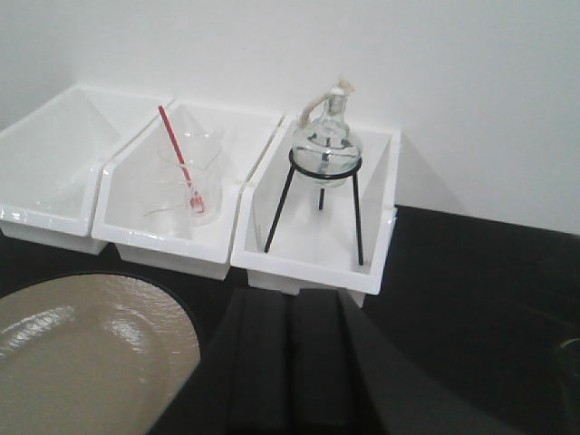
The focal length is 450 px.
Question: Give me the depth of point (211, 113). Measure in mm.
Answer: 624 mm.

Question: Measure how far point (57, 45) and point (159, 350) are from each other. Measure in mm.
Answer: 480 mm.

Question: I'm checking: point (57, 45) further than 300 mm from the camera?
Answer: Yes.

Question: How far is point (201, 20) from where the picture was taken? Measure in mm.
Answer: 561 mm.

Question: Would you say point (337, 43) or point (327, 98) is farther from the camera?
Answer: Point (337, 43).

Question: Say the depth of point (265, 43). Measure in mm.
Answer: 558 mm.

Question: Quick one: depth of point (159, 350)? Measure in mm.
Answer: 369 mm.

